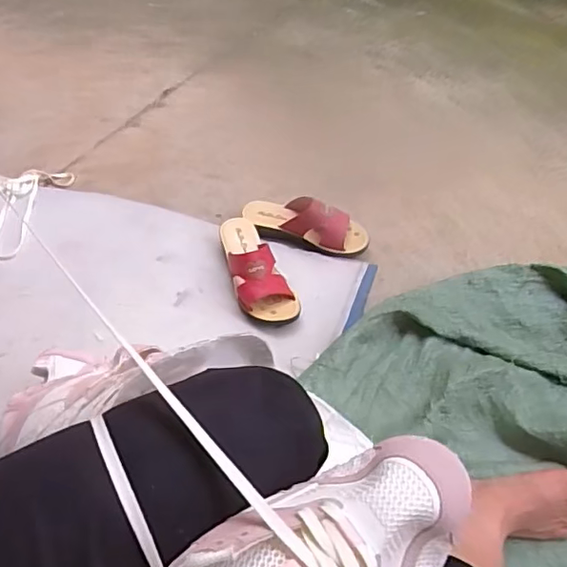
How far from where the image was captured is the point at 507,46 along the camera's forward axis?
4.629 ft

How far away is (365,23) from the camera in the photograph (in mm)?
1532

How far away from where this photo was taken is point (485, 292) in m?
0.91

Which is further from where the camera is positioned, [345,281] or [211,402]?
[345,281]

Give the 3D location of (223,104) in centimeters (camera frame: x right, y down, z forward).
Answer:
(-13.8, -41.2, 126.1)

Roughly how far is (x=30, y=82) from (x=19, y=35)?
21.2cm

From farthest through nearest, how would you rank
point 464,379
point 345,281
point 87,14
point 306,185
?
point 87,14
point 306,185
point 345,281
point 464,379

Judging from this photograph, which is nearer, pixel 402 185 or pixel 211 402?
pixel 211 402

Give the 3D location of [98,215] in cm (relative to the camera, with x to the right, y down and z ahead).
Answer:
(-35.3, -12.9, 104.0)

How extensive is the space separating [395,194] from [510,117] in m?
0.43

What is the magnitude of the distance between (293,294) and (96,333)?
0.32 metres

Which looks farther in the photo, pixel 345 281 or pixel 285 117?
pixel 285 117

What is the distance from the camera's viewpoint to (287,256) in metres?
0.97

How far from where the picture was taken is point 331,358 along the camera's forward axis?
81.4 centimetres

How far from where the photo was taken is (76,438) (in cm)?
37.5

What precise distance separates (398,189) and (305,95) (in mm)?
422

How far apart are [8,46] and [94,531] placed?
150.3cm

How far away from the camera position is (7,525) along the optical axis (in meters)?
0.33

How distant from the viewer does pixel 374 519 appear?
0.32m

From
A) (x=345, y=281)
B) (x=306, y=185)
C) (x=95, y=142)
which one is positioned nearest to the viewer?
(x=345, y=281)

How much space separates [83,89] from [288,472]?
121.8 cm

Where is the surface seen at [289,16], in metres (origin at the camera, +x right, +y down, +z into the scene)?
(0.016, -0.775, 1.599)

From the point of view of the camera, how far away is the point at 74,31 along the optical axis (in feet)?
4.97
